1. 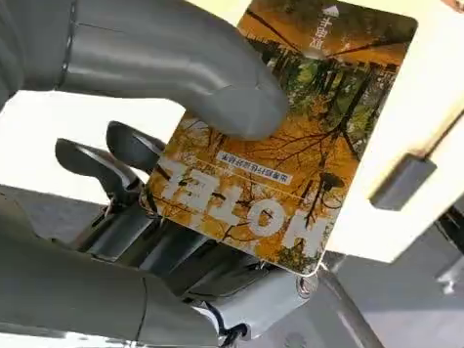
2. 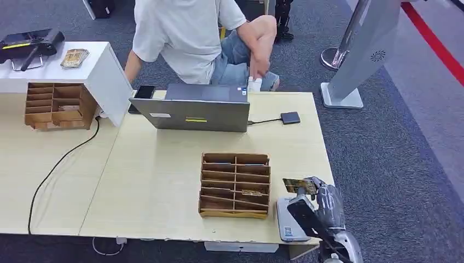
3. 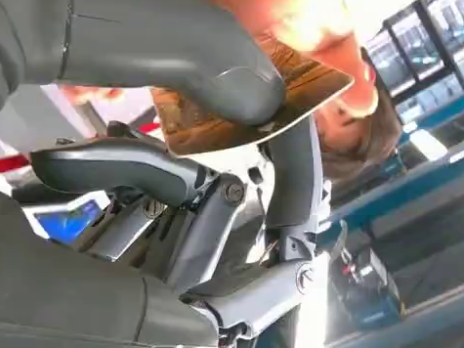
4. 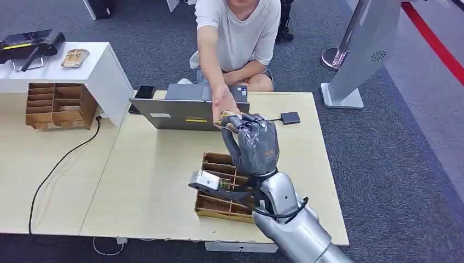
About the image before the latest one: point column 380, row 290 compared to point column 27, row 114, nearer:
point column 27, row 114
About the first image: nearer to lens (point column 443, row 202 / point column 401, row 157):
point column 401, row 157
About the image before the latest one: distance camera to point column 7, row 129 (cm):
140.4
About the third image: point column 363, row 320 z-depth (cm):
218.6
